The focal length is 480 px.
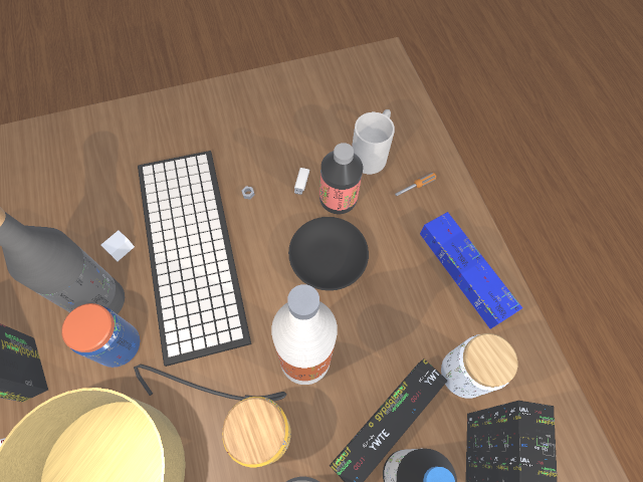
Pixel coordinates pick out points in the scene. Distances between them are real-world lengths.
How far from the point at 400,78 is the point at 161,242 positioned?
0.560 meters

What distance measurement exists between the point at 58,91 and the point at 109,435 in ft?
6.115

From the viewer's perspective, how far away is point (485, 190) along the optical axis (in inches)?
75.10

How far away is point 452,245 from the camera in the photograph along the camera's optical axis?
762 millimetres

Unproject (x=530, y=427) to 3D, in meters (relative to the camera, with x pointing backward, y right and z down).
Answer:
(-0.512, 0.226, 0.201)

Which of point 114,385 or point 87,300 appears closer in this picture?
point 87,300

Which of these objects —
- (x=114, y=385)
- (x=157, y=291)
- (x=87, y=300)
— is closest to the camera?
(x=87, y=300)

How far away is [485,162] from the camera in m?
1.963

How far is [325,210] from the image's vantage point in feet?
2.704

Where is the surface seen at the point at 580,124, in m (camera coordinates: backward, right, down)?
(-2.057, 1.119, -0.506)

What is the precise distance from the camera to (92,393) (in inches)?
23.70

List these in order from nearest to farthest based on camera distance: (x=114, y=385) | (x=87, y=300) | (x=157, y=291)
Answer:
(x=87, y=300), (x=114, y=385), (x=157, y=291)

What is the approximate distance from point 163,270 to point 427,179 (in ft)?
1.548

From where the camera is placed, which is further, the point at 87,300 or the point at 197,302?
the point at 197,302

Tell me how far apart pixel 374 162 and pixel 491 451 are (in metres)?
0.476

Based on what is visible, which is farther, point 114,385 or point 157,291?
point 157,291

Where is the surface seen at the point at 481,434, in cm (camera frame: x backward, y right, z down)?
(-62.1, 20.9, 25.3)

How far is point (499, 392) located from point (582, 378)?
1.124 m

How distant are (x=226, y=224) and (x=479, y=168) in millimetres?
1429

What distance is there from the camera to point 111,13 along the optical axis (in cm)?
225.4

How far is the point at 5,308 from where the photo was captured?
73.9cm

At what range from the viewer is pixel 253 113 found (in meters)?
0.905

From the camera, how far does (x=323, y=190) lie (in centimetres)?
77.9
